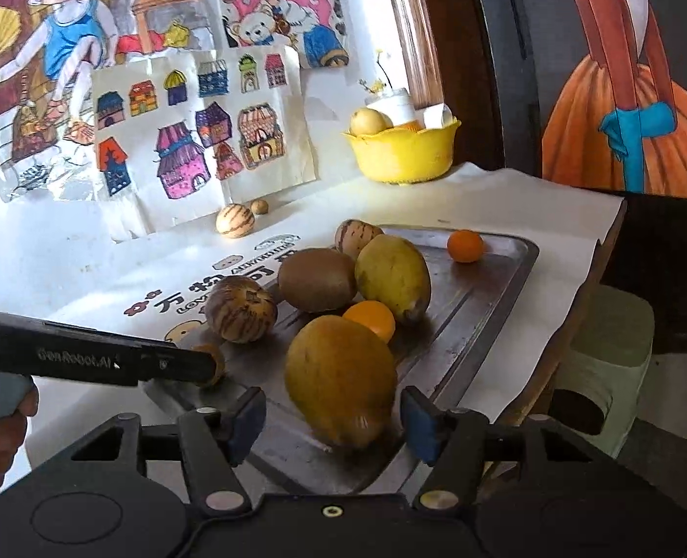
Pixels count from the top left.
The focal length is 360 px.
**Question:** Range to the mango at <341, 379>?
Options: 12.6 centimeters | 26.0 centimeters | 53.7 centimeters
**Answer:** 12.6 centimeters

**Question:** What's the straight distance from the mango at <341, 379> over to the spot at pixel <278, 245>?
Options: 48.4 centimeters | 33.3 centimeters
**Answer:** 33.3 centimeters

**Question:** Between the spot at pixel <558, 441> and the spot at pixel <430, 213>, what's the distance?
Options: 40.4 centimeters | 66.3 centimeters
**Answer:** 40.4 centimeters

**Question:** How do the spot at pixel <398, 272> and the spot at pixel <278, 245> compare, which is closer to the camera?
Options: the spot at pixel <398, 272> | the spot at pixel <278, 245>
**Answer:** the spot at pixel <398, 272>

